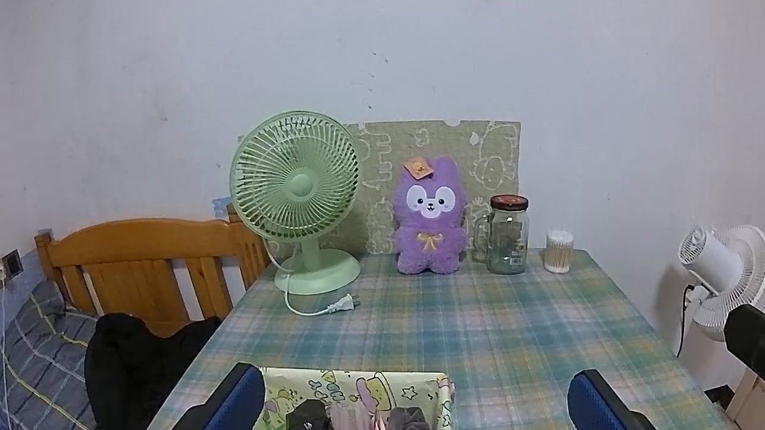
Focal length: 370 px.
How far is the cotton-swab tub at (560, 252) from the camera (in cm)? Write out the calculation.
Actual size ≈ 8.5 cm
Opposite edges: (554, 273), (561, 230)
Size in pixels = √((561 − 554)² + (273 − 230)²) = 44 px
Distance = focal length × actual size ÷ size in pixels = 370 × 8.5 ÷ 44 = 71.5 cm
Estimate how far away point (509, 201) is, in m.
0.65
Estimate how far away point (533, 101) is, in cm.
67.7
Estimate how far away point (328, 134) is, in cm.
53.8
